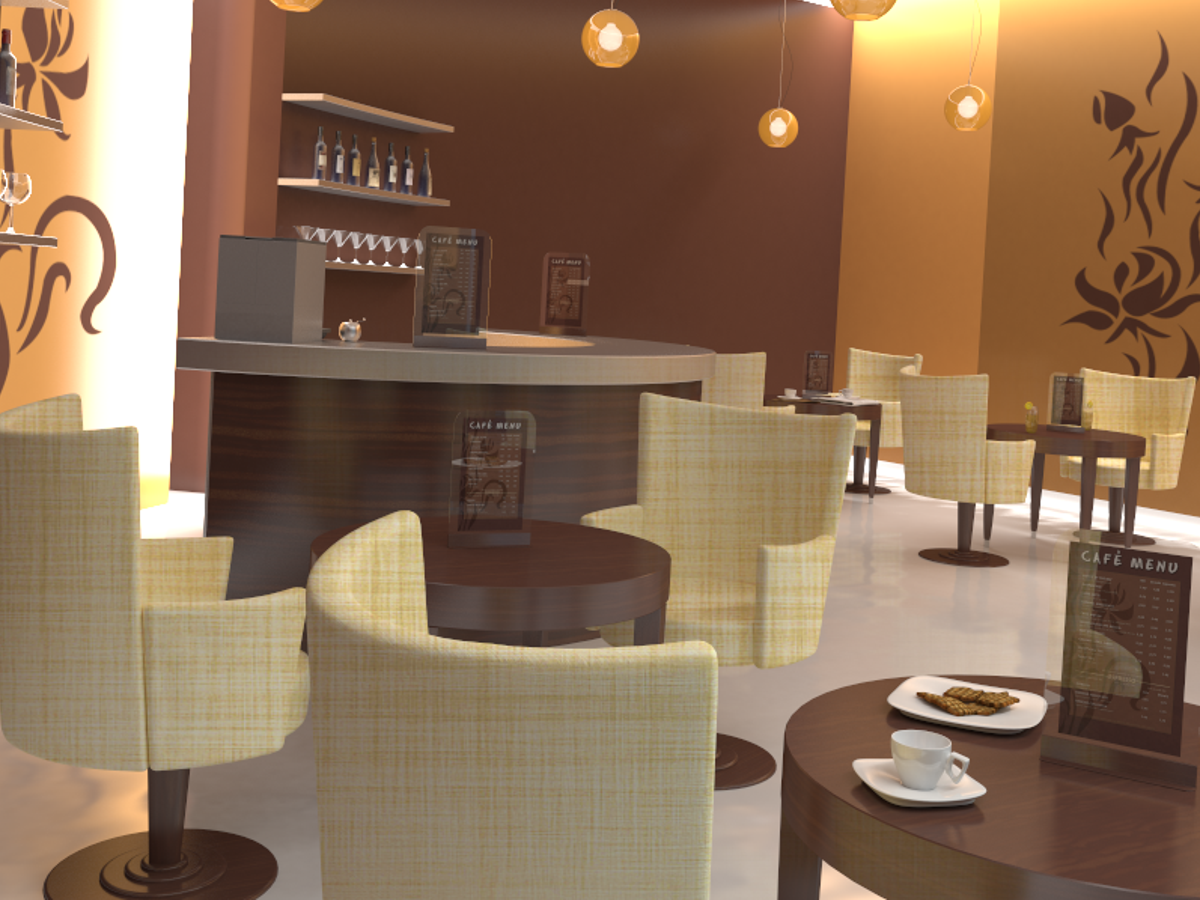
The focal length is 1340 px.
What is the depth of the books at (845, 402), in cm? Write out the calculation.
Opposite edges: (813, 398), (878, 404)
Real size: about 43.6 cm
Apparent size = sqrt((878 - 813)^2 + (404 - 398)^2) = 65 px
Depth = focal length * real size / apparent size = 1340 * 43.6 / 65 = 898.8 cm
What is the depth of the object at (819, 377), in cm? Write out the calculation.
Opposite edges: (819, 351), (816, 396)
Real size: about 31.1 cm
Apparent size = sqrt((819 - 816)^2 + (396 - 351)^2) = 45 px
Depth = focal length * real size / apparent size = 1340 * 31.1 / 45 = 926.1 cm
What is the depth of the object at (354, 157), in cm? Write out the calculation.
Opposite edges: (355, 134), (354, 185)
Real size: about 28.4 cm
Apparent size = sqrt((355 - 354)^2 + (185 - 134)^2) = 51 px
Depth = focal length * real size / apparent size = 1340 * 28.4 / 51 = 746.2 cm
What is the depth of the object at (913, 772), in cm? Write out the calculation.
Opposite edges: (852, 766), (968, 766)
Real size: about 15.3 cm
Apparent size = 968 - 852 = 116 px
Depth = focal length * real size / apparent size = 1340 * 15.3 / 116 = 176.7 cm
